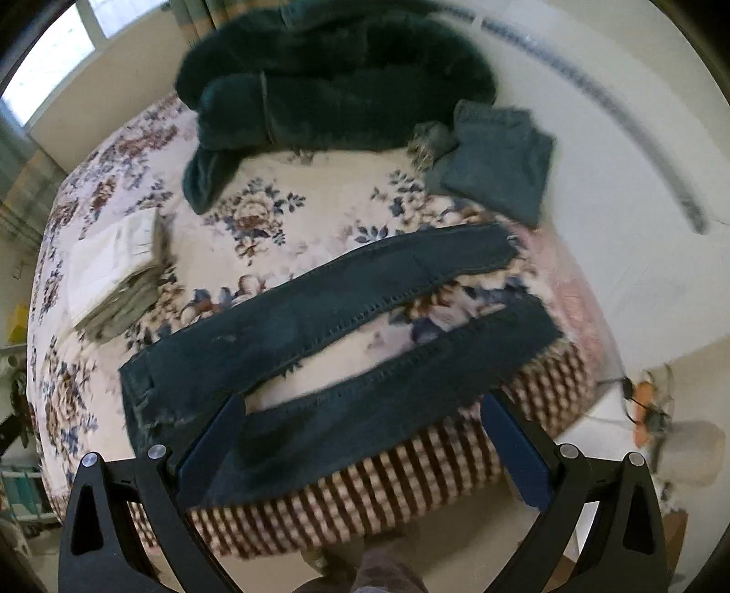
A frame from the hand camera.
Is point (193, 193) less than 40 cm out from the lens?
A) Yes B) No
B
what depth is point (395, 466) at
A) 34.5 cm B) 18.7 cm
A
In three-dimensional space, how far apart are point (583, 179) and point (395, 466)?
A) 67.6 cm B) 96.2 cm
A
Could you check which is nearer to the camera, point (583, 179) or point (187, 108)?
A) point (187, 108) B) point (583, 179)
B
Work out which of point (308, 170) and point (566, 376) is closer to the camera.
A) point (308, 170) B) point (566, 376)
B
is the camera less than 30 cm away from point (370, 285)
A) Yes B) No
B
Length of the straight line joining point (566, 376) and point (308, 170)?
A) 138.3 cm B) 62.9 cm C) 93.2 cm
B
